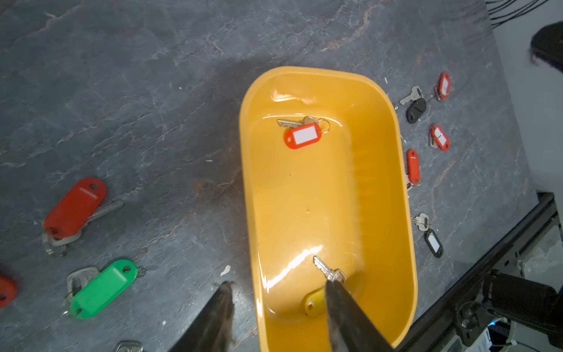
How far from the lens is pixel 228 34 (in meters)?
0.216

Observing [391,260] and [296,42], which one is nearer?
[391,260]

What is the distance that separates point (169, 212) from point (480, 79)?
1.872 feet

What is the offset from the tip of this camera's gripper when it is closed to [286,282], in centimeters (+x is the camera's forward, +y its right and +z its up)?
(12.2, 0.7, -5.7)

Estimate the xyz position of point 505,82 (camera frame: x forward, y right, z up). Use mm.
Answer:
(415, 478, 188)

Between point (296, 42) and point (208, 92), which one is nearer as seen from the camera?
point (208, 92)

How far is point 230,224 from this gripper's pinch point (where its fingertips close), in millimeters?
119

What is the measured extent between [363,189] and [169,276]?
8.87 inches

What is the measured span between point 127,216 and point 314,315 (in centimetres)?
21.2

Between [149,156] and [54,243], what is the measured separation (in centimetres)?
9.1

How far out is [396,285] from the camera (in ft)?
0.682

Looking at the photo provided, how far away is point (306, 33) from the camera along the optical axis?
251mm

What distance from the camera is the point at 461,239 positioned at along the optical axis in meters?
0.331

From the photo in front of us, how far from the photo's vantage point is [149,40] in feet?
0.618

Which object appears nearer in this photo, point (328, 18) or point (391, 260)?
point (391, 260)

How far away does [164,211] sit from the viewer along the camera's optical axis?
0.603 feet

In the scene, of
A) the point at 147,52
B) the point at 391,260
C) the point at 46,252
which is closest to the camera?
the point at 46,252

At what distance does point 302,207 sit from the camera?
22.8 centimetres

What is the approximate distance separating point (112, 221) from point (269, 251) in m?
0.146

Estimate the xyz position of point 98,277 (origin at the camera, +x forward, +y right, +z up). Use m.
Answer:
(0.161, -0.148, -0.076)

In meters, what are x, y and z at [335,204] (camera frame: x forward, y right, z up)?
(0.244, 0.068, -0.031)

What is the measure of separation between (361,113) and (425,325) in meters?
0.306

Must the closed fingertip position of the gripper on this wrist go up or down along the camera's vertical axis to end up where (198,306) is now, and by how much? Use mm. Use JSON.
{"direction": "down", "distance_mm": 65}

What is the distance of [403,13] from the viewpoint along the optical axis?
0.318m

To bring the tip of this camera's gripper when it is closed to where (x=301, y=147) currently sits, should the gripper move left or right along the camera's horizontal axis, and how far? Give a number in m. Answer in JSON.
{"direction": "right", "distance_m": 0.026}

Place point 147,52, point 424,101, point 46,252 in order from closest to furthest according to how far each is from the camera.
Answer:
point 46,252 → point 147,52 → point 424,101

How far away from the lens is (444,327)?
0.981ft
